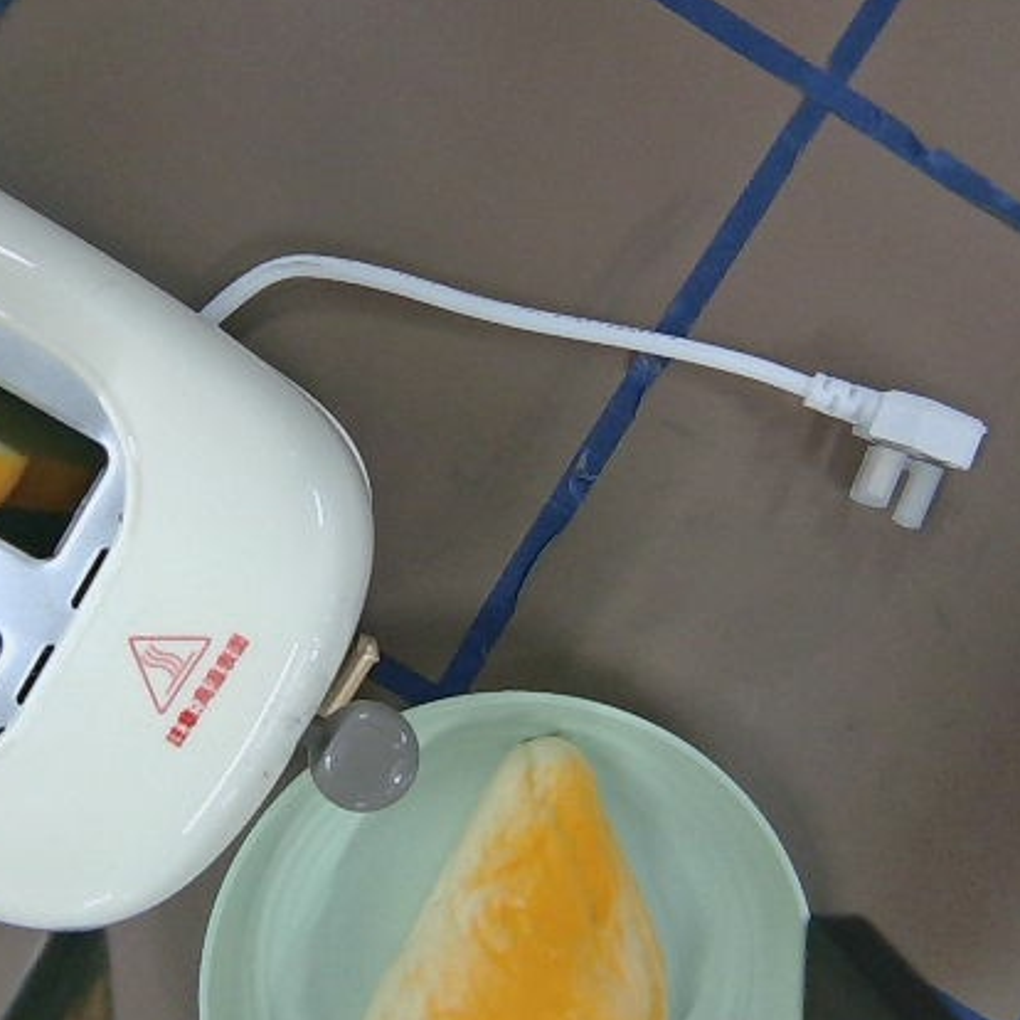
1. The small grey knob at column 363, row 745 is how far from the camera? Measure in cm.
24.6 cm
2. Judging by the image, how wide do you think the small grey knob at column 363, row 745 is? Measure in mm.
23 mm
